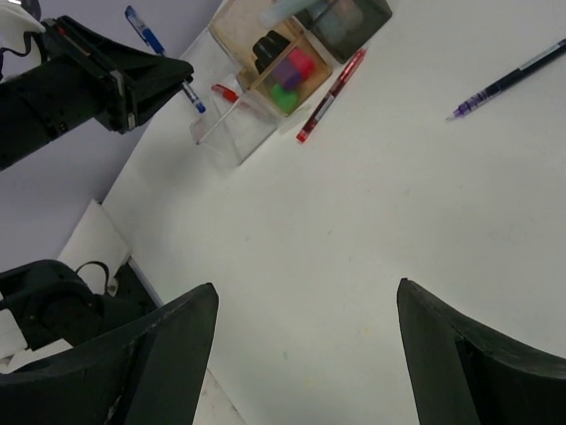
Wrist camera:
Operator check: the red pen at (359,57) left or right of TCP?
In this image, the red pen at (359,57) sits on the gripper's right.
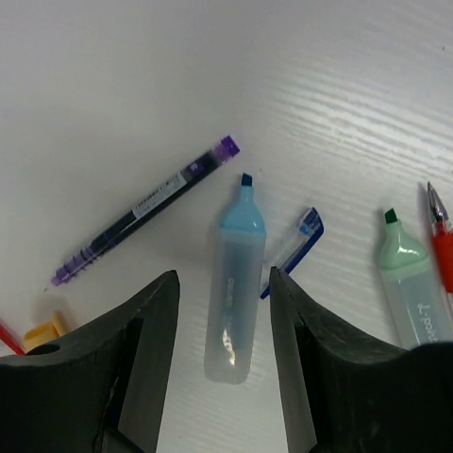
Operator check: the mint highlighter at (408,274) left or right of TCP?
In this image, the mint highlighter at (408,274) sits on the gripper's right.
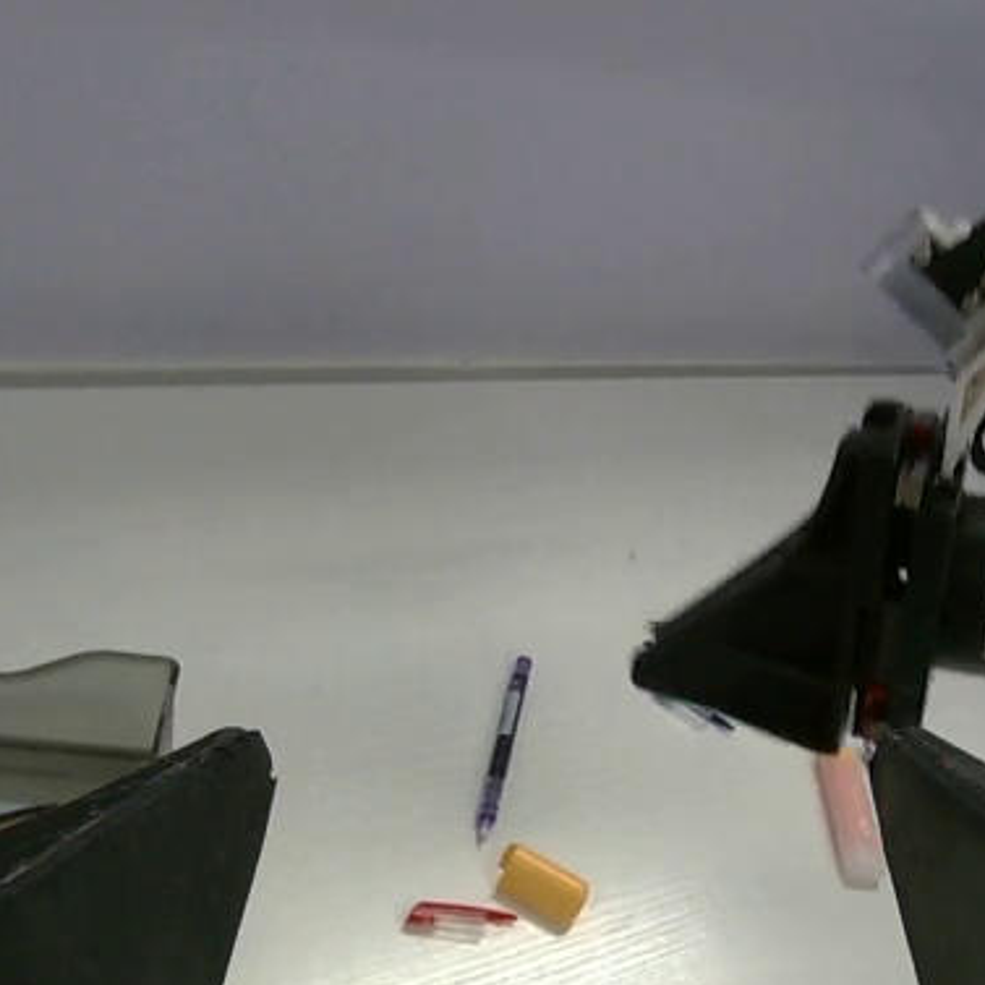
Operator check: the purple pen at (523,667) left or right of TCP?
In this image, the purple pen at (523,667) sits on the gripper's left.
